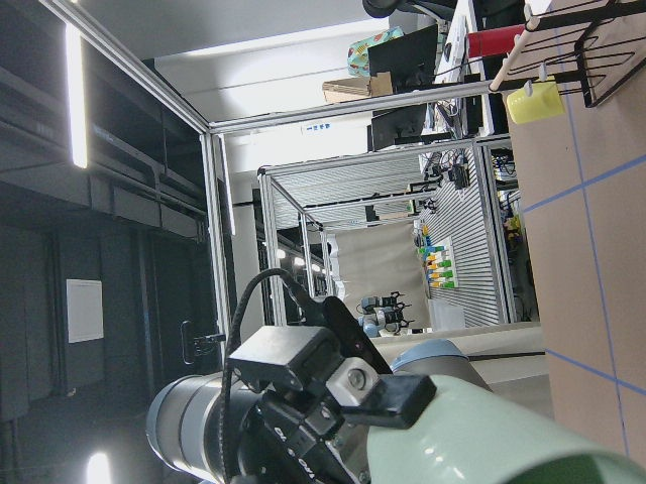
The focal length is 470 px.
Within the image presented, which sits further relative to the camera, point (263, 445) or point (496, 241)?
point (496, 241)

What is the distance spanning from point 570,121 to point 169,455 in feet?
3.222

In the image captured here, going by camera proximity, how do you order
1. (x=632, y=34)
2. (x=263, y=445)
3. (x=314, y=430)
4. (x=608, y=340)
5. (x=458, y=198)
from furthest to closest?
(x=458, y=198), (x=608, y=340), (x=632, y=34), (x=263, y=445), (x=314, y=430)

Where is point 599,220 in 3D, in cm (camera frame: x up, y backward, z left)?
(4.0, -92.3, -54.8)

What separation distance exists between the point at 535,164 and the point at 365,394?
1.195 m

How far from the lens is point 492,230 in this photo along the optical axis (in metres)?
1.922

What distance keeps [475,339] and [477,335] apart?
0.036 metres

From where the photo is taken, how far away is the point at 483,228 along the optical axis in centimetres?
197.0

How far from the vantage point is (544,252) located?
1243 millimetres

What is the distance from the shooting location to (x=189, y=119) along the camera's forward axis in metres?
1.416

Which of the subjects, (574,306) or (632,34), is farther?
(574,306)

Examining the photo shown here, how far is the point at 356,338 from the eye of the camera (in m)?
0.345

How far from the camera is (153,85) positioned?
1.186 metres

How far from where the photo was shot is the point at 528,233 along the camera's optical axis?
135.1cm

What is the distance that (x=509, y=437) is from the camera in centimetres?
13.4

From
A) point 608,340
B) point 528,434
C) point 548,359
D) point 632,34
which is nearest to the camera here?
point 528,434

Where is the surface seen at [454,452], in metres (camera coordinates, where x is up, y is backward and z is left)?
(-0.064, -0.140, -0.040)

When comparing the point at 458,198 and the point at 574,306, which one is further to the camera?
the point at 458,198

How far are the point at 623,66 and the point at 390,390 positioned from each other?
0.822 metres

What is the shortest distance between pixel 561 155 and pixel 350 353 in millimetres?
918

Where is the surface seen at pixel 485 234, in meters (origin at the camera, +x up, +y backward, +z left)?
(0.025, -1.965, -0.682)

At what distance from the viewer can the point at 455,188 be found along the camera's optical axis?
7.520 ft

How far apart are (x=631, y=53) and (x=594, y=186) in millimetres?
269
